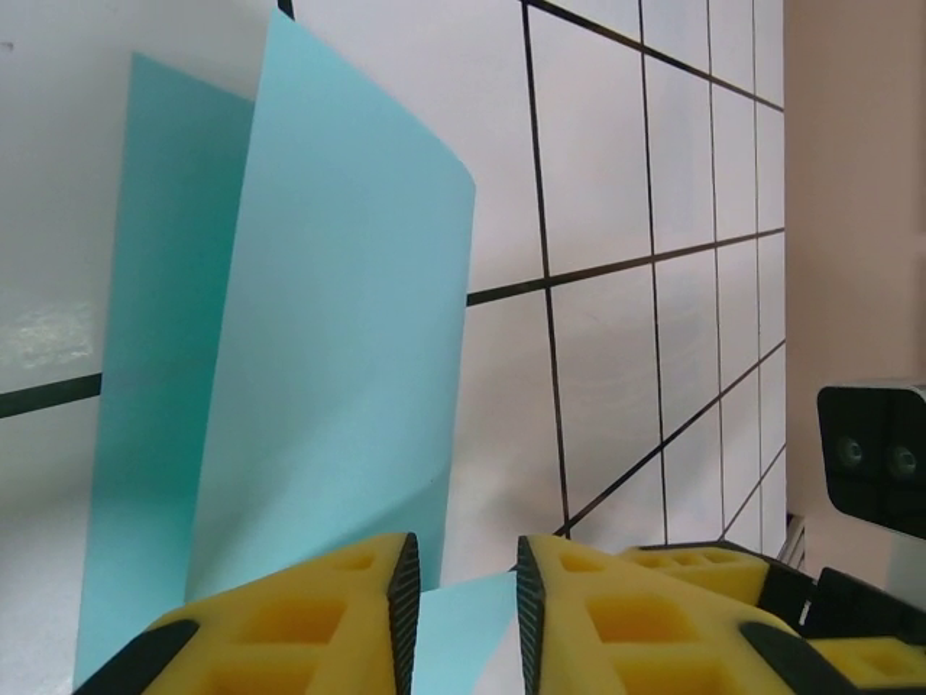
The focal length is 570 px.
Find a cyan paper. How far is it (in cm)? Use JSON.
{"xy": [188, 129], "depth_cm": 11.5}
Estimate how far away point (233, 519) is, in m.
0.12
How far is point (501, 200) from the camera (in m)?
0.19
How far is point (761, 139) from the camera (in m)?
0.44
